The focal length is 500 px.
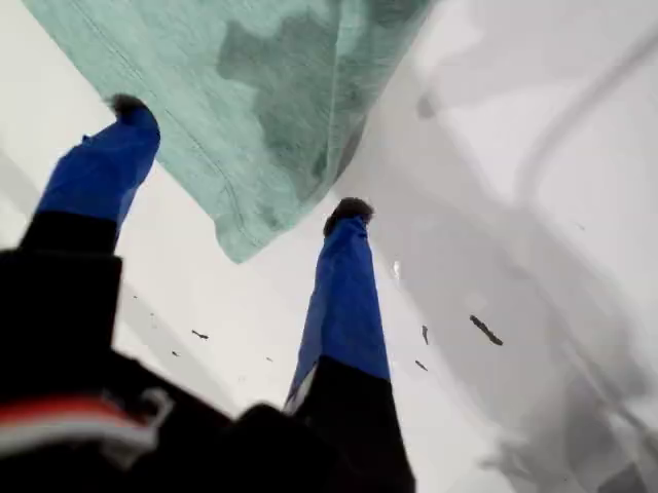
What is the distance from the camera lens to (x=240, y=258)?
23.0 centimetres

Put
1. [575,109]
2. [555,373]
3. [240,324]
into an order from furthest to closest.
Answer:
1. [240,324]
2. [555,373]
3. [575,109]

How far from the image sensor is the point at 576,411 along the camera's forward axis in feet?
0.64

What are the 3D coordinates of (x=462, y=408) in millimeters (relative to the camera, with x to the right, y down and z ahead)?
(59, 70, 220)

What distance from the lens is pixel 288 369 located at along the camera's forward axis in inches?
10.12

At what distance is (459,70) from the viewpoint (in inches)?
6.05

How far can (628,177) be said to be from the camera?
0.15 meters

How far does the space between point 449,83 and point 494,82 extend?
0.01m

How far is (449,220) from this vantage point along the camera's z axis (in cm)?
17.9

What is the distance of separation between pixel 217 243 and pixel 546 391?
0.497 ft

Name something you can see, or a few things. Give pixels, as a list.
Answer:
- t-shirt (206, 92)

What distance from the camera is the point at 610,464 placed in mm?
203

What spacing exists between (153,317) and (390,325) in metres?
0.14

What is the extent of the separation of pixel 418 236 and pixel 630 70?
8.2cm

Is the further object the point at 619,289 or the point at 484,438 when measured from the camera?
the point at 484,438

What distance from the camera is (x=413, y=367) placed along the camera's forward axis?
0.22 meters

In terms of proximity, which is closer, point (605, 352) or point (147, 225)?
point (605, 352)

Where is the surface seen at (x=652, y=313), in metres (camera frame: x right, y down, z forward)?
(0.106, 0.022, 0.165)
